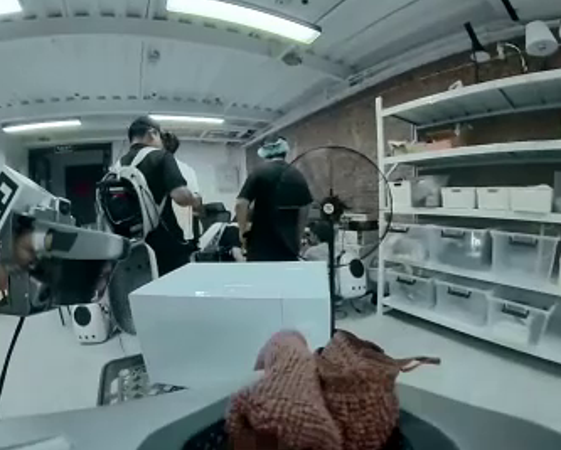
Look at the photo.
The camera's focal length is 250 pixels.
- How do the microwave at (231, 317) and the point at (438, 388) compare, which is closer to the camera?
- The microwave at (231, 317)
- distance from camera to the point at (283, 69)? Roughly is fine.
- 10 ft
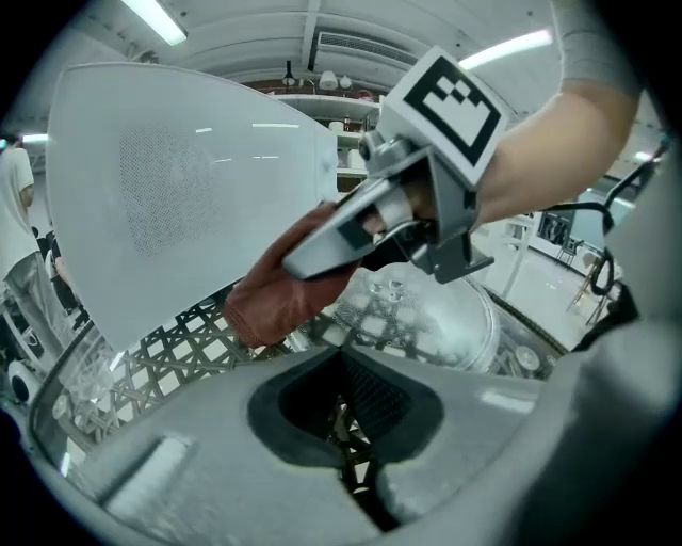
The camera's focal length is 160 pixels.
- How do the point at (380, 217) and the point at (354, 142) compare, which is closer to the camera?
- The point at (380, 217)
